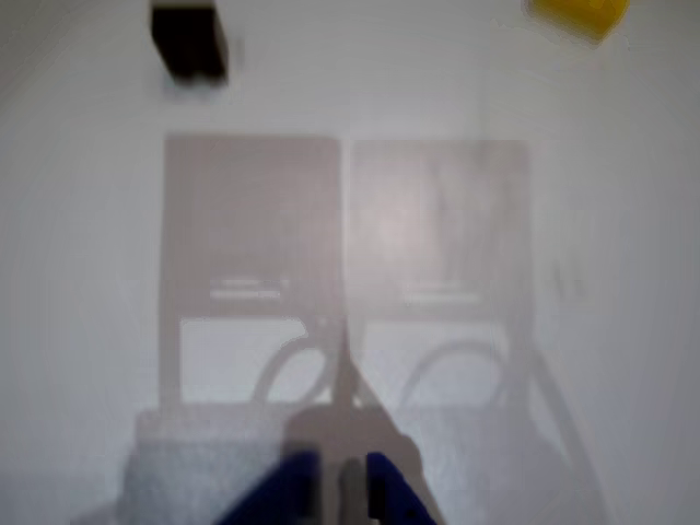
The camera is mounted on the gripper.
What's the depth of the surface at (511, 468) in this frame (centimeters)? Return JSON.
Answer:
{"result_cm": 14.2}
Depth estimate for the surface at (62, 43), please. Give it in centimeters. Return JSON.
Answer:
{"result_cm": 15.7}
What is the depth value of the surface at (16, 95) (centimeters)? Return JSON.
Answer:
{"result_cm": 15.4}
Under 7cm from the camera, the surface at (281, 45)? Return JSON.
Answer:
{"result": false}
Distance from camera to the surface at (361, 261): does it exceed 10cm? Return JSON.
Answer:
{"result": true}
